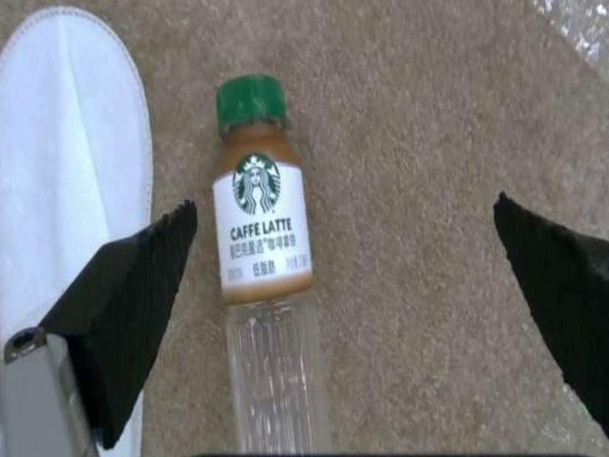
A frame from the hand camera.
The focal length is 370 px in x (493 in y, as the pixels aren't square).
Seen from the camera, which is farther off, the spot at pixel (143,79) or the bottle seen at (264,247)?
spot at pixel (143,79)
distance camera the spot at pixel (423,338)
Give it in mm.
236
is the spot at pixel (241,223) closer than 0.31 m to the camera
Yes.
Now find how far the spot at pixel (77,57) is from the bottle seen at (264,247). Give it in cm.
15.9
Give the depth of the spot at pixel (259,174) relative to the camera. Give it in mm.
194
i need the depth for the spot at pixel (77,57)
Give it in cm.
23.6
